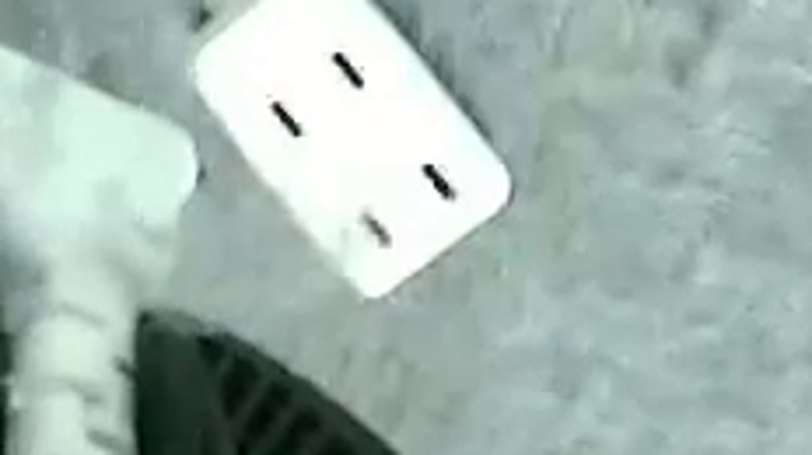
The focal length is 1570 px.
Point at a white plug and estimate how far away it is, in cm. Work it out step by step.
Position in the image: (306, 71)
Edges: (255, 166), (407, 42)
Apparent span = √((407 - 255)² + (166 - 42)²) = 196 px
True span ≈ 3.0 cm
Depth = focal length · true span / apparent span = 1570 · 3.0 / 196 = 24.0 cm
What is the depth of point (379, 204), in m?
0.246
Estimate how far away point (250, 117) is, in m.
0.244
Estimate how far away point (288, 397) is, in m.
0.116
